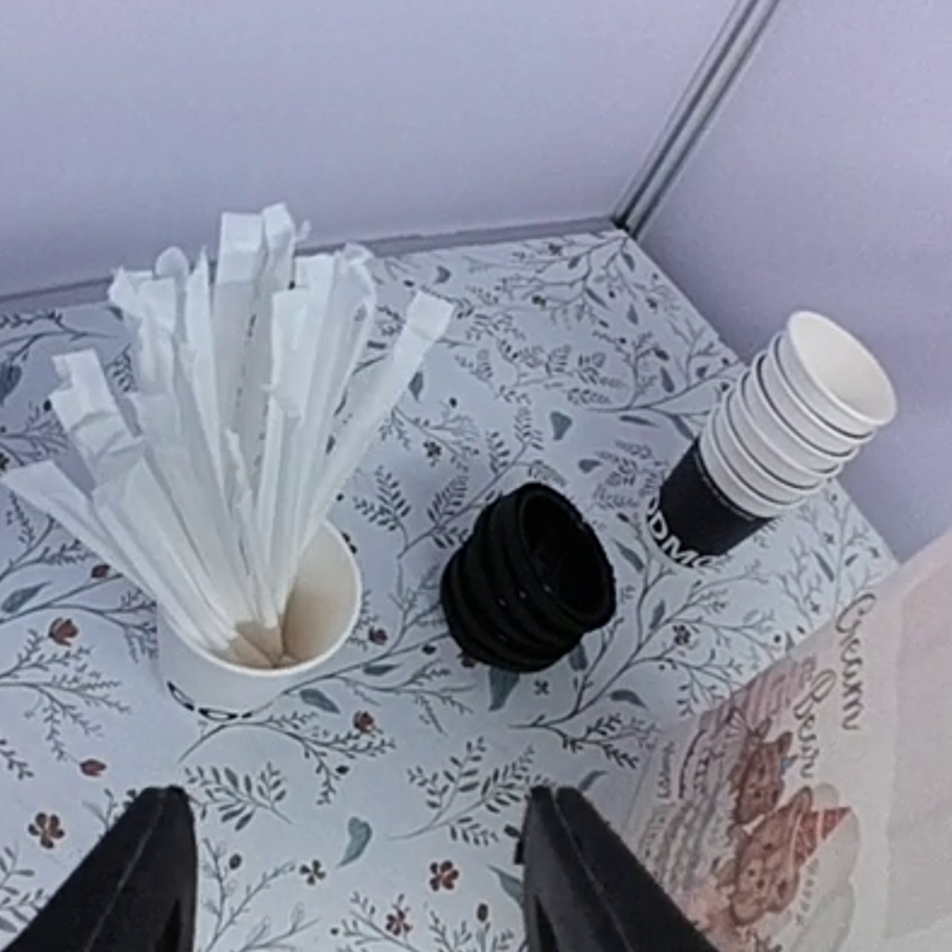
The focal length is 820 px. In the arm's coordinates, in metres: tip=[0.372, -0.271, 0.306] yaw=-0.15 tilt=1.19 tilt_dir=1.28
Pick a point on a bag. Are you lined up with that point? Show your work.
Bag: pixel (892, 820)
Going straight down, the gripper lands at: (142, 944)
Offset right in the picture ≈ 0.219 m
Offset up in the picture ≈ 0.015 m
Picture right, in the arm's axes = (cos(yaw), sin(yaw)) = (cos(-0.15), sin(-0.15)) = (0.989, -0.149)
Picture up, in the arm's axes = (-sin(yaw), cos(yaw)) = (0.149, 0.989)
Move = offset right × picture right + offset up × picture up = 0.219 × (0.989, -0.149) + 0.015 × (0.149, 0.989) = (0.219, -0.018) m
New position = tip + move = (0.372, -0.271) + (0.219, -0.018) = (0.591, -0.289) m
Length of the move = √(0.219² + (-0.018)²) = 0.220 m
Lined up (within 0.02 m)? 0.220 ≥ 0.02, so no
